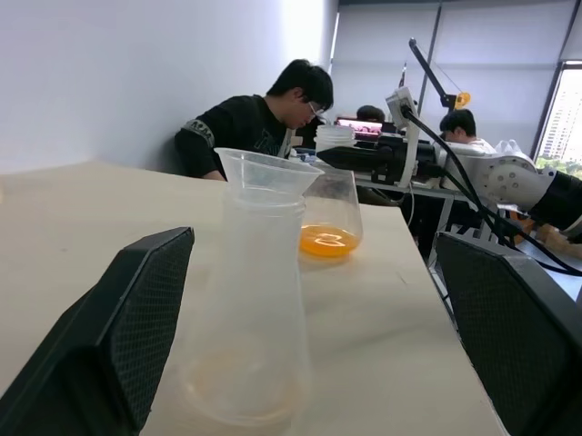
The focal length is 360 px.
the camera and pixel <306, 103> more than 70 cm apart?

yes

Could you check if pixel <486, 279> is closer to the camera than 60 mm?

no

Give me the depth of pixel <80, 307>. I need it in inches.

2.4 in

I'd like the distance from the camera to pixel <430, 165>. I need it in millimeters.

385 mm

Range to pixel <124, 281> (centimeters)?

6.6 cm

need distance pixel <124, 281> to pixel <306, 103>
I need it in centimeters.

112.8 cm

